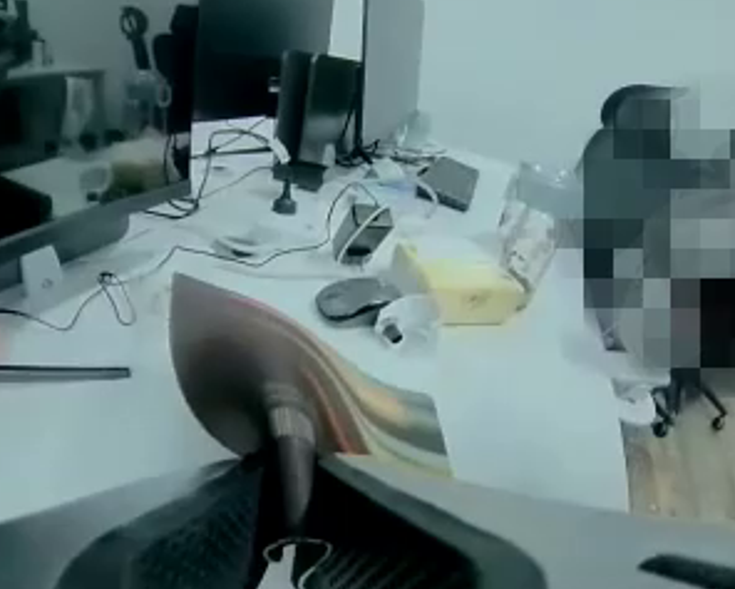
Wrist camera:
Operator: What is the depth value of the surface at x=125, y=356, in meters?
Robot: 0.272 m
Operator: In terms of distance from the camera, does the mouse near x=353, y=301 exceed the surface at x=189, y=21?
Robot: Yep
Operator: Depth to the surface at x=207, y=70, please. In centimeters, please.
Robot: 60.5 cm
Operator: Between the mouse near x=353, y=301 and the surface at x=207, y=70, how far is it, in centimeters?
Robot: 57.0 cm
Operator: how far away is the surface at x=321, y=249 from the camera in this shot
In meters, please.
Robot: 0.511 m
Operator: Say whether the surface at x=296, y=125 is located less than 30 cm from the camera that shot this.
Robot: Nope
